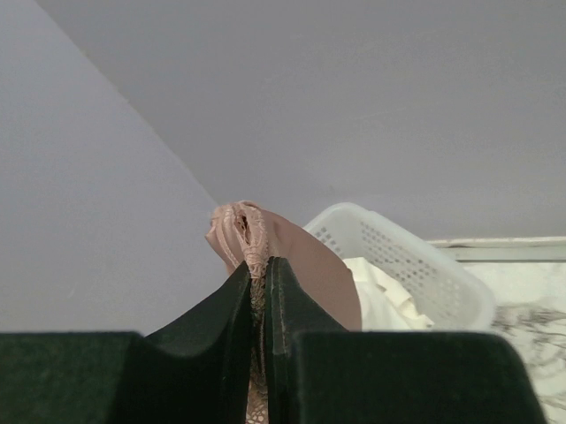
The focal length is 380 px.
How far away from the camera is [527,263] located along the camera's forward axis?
0.480 meters

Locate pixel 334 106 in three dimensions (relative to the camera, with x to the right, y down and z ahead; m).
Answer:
(0.058, -0.119, 0.434)

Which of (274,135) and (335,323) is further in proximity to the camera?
(274,135)

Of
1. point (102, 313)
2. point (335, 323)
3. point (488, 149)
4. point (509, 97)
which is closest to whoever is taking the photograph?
point (335, 323)

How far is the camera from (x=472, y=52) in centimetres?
34.4

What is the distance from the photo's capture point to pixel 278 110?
464 mm

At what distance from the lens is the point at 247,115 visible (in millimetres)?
484

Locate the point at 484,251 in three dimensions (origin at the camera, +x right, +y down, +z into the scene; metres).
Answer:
(0.273, 0.053, 0.517)

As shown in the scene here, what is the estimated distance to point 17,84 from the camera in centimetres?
40.0

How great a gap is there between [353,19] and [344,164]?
0.622 ft

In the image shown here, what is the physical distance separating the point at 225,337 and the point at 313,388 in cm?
4.5

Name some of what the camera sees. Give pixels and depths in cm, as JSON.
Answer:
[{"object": "white basket", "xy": [416, 256], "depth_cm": 44.9}, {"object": "bra", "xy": [257, 238], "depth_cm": 14.4}]

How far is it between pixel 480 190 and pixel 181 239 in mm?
416

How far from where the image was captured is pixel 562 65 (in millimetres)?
330

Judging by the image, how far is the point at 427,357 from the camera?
1.28 inches

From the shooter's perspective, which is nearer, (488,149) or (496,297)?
(488,149)

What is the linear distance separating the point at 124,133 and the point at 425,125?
0.377 m

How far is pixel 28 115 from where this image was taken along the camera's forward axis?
16.03 inches
